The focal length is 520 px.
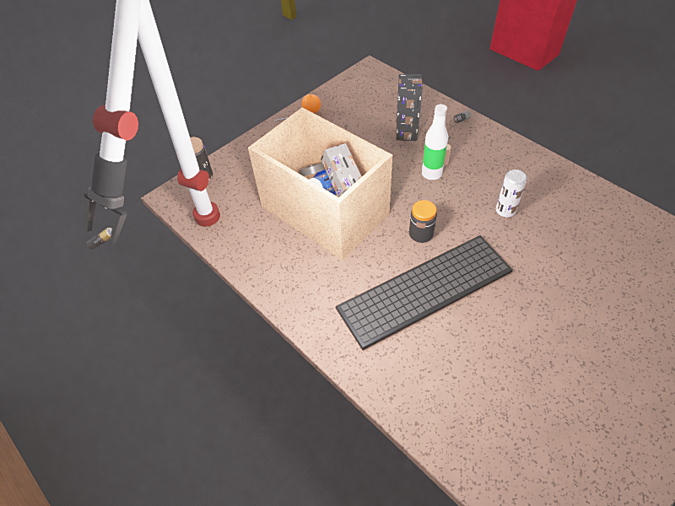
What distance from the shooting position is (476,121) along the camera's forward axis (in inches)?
65.63

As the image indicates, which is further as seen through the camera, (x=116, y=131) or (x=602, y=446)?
(x=602, y=446)

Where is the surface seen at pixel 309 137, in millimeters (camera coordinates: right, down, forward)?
(-78, -320, 1444)

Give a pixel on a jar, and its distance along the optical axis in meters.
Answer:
(423,221), 1.314 meters

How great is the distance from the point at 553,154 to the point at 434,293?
2.090 ft

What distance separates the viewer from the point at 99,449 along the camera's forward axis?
1802 mm

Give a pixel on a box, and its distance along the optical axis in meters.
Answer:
[340, 168], 1.255 meters

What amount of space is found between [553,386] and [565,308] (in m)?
0.21

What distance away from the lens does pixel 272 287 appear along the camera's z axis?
1.32 m

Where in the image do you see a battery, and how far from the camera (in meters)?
(99, 239), 1.082 meters

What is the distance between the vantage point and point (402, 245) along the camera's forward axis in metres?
1.38

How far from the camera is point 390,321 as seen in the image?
4.028 ft

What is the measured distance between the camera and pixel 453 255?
1.34m

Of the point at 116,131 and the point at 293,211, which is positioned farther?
the point at 293,211

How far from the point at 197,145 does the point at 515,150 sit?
93.4cm

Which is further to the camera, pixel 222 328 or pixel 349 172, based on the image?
pixel 222 328

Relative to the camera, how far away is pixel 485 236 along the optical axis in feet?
4.55

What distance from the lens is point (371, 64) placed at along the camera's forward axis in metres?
1.87

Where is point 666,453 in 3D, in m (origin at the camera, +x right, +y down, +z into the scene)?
(0.654, 0.399, 1.043)

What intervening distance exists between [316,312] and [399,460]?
2.500 feet
